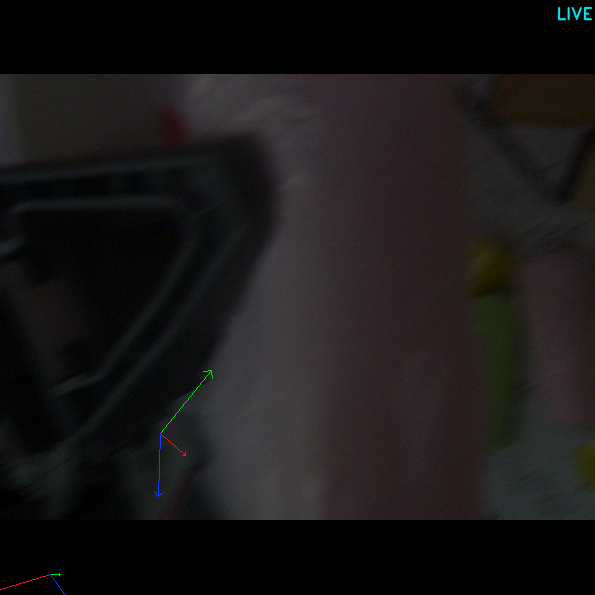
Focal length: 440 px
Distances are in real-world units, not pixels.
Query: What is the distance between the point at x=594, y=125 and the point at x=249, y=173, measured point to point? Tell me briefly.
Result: They're about 271 millimetres apart.
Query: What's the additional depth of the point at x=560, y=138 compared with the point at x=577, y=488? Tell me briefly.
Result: It's 81 millimetres farther away.
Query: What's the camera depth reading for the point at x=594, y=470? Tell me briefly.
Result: Roughly 305 millimetres.
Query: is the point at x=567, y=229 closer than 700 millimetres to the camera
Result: yes
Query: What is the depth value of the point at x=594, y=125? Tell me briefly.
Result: 240 millimetres from the camera.
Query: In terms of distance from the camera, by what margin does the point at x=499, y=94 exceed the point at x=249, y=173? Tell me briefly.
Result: Something like 232 millimetres.
